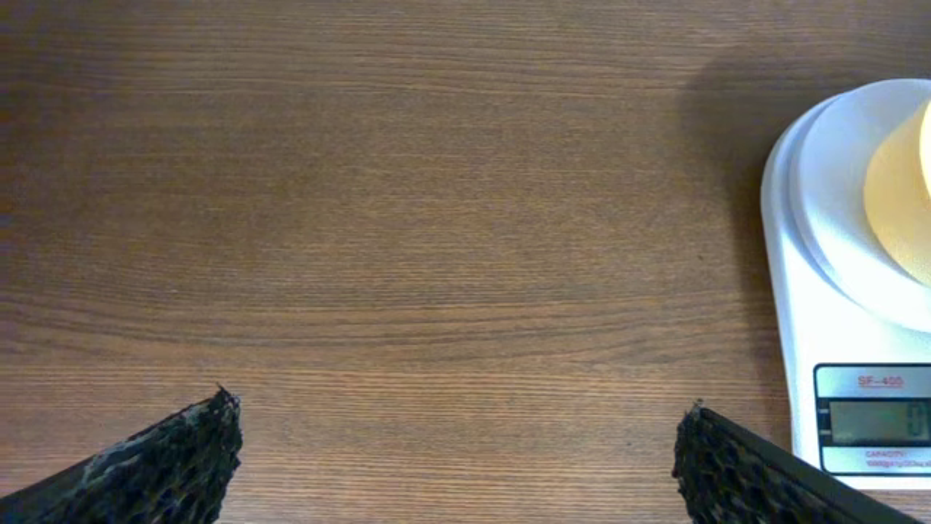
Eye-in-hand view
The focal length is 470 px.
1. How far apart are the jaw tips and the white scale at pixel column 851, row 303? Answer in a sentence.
From the fingertips, the distance to the white scale at pixel column 851, row 303 comes to 25.5 cm.
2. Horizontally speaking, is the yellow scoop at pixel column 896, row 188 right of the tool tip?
yes
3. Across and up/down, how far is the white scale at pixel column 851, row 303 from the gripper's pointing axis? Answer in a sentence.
In the gripper frame, pointing the fingers straight at the white scale at pixel column 851, row 303 calls for a shift of 20.4 cm right and 5.6 cm down.
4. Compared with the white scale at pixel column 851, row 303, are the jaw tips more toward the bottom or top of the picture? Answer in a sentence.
The jaw tips are nearer the bottom of the picture than the white scale at pixel column 851, row 303.
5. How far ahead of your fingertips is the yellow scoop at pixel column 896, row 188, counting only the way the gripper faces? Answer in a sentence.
Moving straight along its axis, the tool tip reaches the level of the yellow scoop at pixel column 896, row 188 after 14.1 cm.
